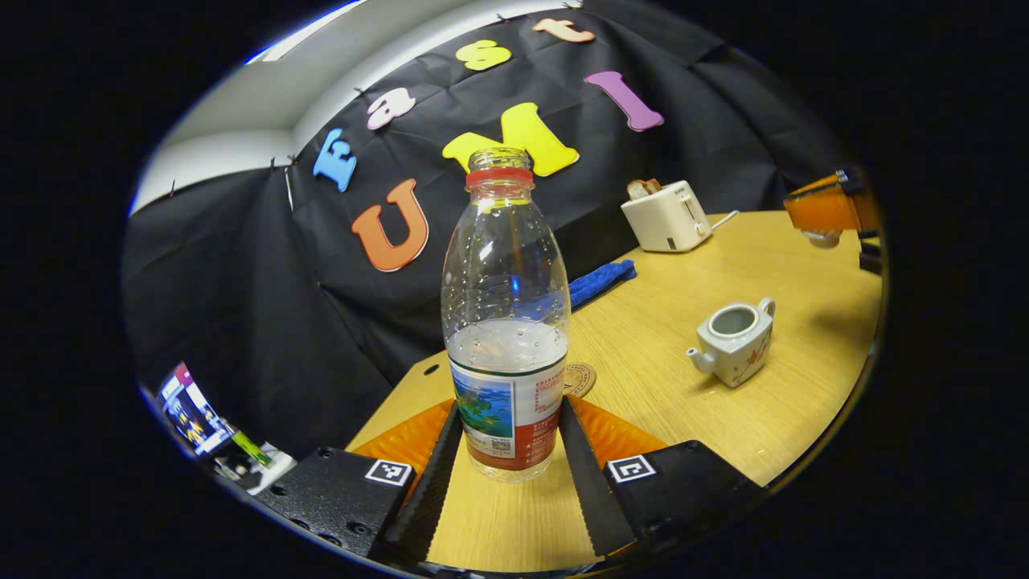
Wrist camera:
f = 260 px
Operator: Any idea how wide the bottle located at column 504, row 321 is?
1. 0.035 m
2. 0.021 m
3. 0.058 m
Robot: 3.
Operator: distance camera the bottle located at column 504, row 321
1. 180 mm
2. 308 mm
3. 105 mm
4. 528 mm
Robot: 3.
